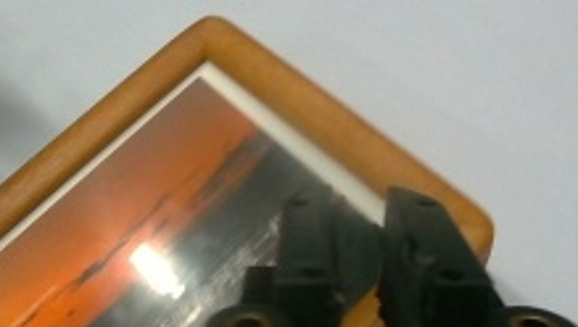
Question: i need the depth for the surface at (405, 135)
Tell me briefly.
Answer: Around 23.8 cm.

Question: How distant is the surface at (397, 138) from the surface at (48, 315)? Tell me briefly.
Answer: Roughly 14.6 cm.

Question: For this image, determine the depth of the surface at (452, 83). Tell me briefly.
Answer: Roughly 25.7 cm from the viewpoint.

